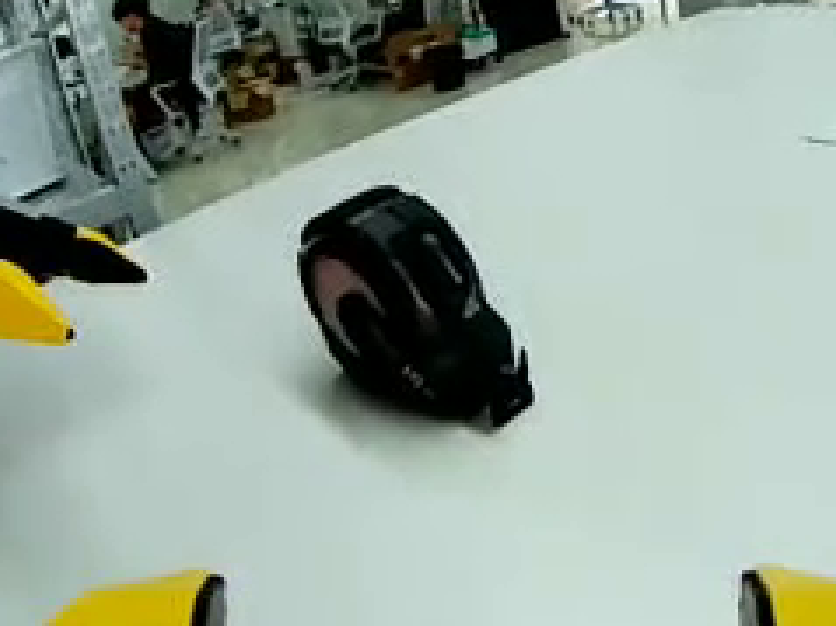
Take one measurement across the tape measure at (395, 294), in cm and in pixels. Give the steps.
True size ≈ 10.0 cm
Opposite edges: (345, 200), (463, 422)
Size in pixels = √((463 - 345)² + (422 - 200)²) = 251 px
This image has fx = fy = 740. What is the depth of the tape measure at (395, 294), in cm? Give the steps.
Depth = focal length × true size / size in pixels = 740 × 10.0 / 251 = 29.5 cm
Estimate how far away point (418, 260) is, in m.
0.280
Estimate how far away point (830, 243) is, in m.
0.357
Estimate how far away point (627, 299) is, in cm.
35.2
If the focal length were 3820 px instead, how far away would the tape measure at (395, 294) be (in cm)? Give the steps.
Depth = focal length × true size / size in pixels = 3820 × 10.0 / 251 = 152.2 cm
